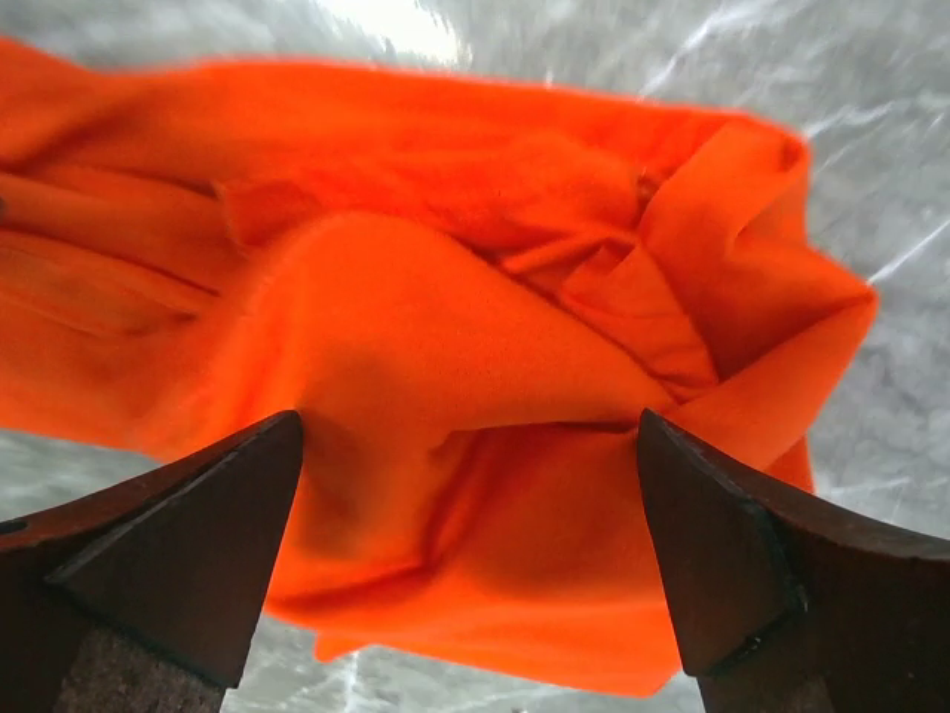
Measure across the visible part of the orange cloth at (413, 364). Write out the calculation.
Physical size ≈ 17.3 cm
Edges: (378, 642), (450, 79)
Size in pixels = sqrt((450 - 378)^2 + (642 - 79)^2) = 568 px
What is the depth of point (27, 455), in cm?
24.4
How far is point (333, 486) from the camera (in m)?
0.15
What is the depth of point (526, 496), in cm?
15.8
